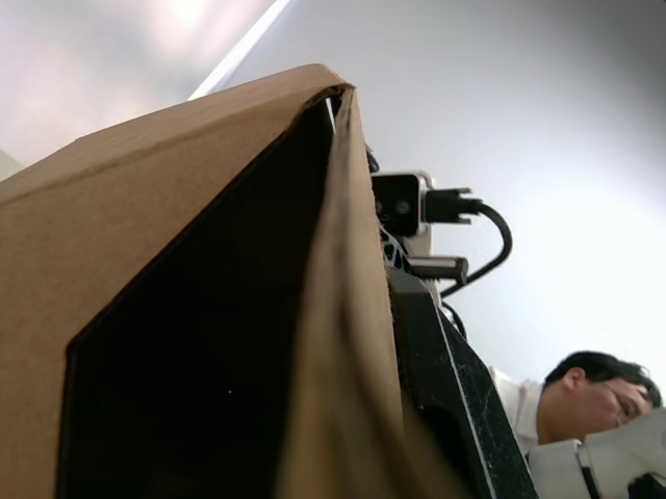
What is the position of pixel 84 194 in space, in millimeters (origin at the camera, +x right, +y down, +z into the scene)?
(-40, -9, 65)

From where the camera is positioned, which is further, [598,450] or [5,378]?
[598,450]

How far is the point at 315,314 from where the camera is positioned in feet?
0.220

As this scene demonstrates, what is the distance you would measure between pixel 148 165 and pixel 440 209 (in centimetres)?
22.4

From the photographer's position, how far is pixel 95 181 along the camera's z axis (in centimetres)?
6.6

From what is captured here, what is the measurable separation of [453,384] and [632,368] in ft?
3.549

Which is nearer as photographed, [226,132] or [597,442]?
[226,132]

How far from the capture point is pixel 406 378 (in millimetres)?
66

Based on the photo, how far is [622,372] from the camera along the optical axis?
889mm

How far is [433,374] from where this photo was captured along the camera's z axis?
2.56 inches

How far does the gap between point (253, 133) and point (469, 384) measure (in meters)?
0.052

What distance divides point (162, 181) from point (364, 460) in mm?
48

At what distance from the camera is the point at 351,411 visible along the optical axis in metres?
0.056

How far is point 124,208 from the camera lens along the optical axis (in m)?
0.061

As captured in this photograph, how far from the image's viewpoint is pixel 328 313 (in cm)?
6.5

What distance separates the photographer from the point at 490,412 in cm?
6.3

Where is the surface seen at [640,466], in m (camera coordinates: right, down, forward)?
(0.215, 0.152, 0.282)

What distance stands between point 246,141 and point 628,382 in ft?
3.543

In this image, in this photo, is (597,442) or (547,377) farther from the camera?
(547,377)

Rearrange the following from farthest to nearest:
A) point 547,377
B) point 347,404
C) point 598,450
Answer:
point 547,377 → point 598,450 → point 347,404

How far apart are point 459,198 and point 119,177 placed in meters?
0.229

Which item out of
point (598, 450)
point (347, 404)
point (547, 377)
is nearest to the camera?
point (347, 404)

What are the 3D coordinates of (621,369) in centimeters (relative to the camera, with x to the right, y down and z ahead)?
(63.9, 26.9, 89.4)
